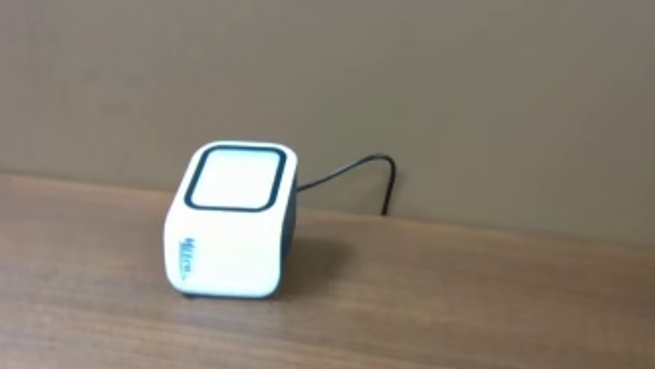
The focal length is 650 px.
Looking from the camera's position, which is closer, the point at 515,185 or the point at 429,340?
the point at 429,340

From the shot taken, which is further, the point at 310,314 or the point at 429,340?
the point at 310,314

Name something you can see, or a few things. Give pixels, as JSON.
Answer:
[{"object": "window", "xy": [239, 179]}]

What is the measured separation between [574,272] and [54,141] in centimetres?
56.0

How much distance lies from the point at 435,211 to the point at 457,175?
0.04 metres

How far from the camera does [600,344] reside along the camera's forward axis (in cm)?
43.0

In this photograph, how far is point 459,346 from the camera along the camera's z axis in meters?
0.43

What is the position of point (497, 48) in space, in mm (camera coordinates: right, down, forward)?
(149, -118, 561)

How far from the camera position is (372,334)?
44.9 centimetres

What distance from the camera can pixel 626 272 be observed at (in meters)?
0.53

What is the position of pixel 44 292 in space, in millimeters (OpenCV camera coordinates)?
(-216, 84, 510)

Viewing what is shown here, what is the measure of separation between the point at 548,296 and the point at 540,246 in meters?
0.09

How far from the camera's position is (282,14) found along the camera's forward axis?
607mm

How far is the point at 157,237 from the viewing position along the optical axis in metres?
0.60

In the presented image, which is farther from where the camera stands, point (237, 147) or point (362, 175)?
point (362, 175)

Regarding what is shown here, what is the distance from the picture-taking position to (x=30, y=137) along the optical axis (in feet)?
2.44

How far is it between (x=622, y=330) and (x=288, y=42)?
38.3cm

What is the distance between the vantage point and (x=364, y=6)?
22.93 inches
